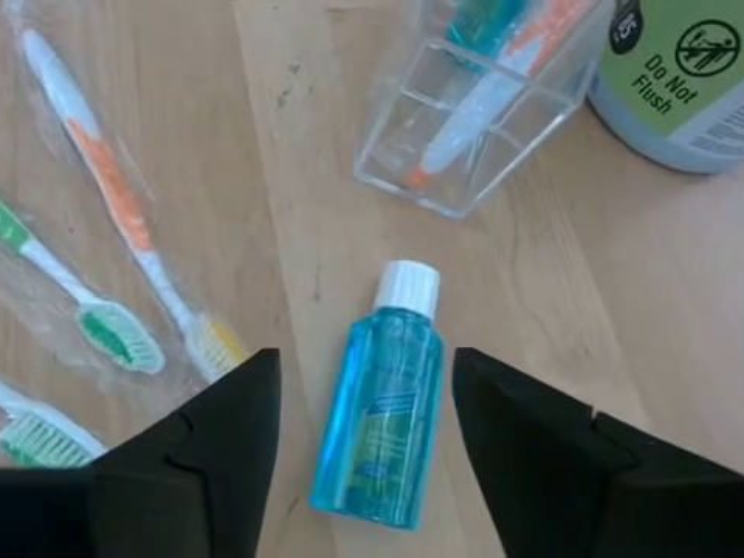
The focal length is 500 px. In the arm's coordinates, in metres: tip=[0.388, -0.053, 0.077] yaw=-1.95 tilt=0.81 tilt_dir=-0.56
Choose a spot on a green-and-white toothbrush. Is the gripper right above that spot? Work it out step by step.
Green-and-white toothbrush: at (42, 440)
Spot straight below the gripper: (310, 422)
Error right in the picture ≈ -0.082 m
Error up in the picture ≈ -0.010 m
Picture right, in the arm's axes = (cos(yaw), sin(yaw)) = (cos(-1.95), sin(-1.95)) = (-0.370, -0.929)
Picture up, in the arm's axes = (-sin(yaw), cos(yaw)) = (0.929, -0.370)
Move = error right × picture right + error up × picture up = -0.082 × (-0.370, -0.929) + (-0.010) × (0.929, -0.370) = (0.021, 0.080) m
New position = tip + move = (0.388, -0.053) + (0.021, 0.080) = (0.409, 0.027) m
Length of the move = √(0.021² + 0.080²) = 0.083 m
Lined up (within 0.02 m)? 0.083 ≥ 0.02, so no
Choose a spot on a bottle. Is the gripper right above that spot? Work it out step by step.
Bottle: at (369, 482)
Spot straight below the gripper: (310, 422)
Error right in the picture ≈ 0.016 m
Error up in the picture ≈ -0.021 m
Picture right, in the arm's axes = (cos(yaw), sin(yaw)) = (cos(-1.95), sin(-1.95)) = (-0.370, -0.929)
Picture up, in the arm's axes = (-sin(yaw), cos(yaw)) = (0.929, -0.370)
Move = error right × picture right + error up × picture up = 0.016 × (-0.370, -0.929) + (-0.021) × (0.929, -0.370) = (-0.025, -0.007) m
New position = tip + move = (0.388, -0.053) + (-0.025, -0.007) = (0.363, -0.060) m
Length of the move = √((-0.025)² + (-0.007)²) = 0.026 m
Lined up (within 0.02 m)? 0.026 ≥ 0.02, so no
